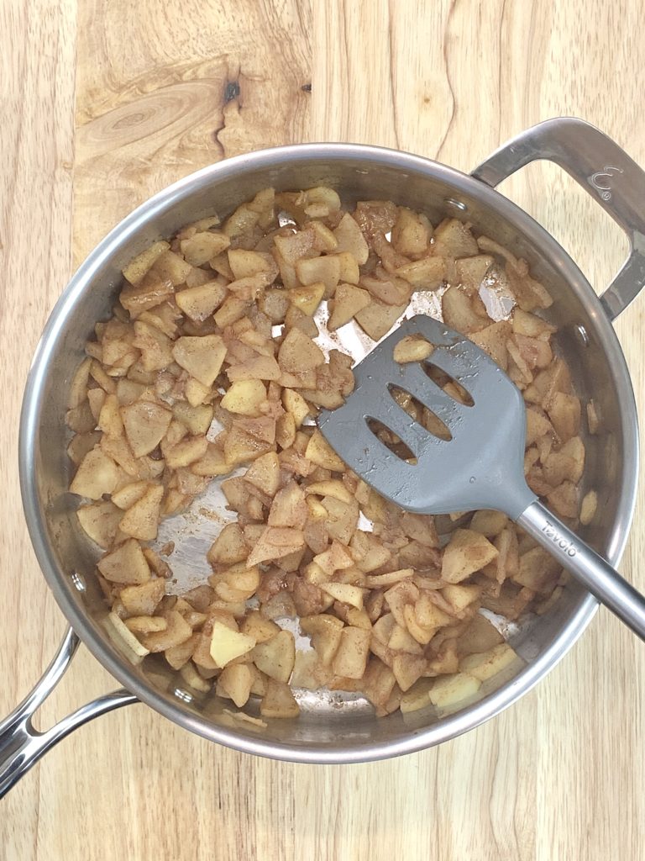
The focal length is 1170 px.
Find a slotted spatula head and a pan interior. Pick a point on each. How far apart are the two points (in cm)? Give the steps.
Slotted spatula head: pixel (435, 457), depth ≈ 54.2 cm
Pan interior: pixel (206, 515), depth ≈ 57.2 cm
Difference across the image ≈ 11.3 cm
Depth difference = 57.2 - 54.2 = 3.0 cm
Distance = sqrt(difference across the image^2 + depth difference^2) = sqrt(11.3^2 + 3.0^2) = 11.7 cm
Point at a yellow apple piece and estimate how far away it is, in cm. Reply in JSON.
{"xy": [466, 554], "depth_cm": 55.0}
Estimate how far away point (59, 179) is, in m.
0.563
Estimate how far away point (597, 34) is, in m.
0.575
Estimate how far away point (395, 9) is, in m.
0.572
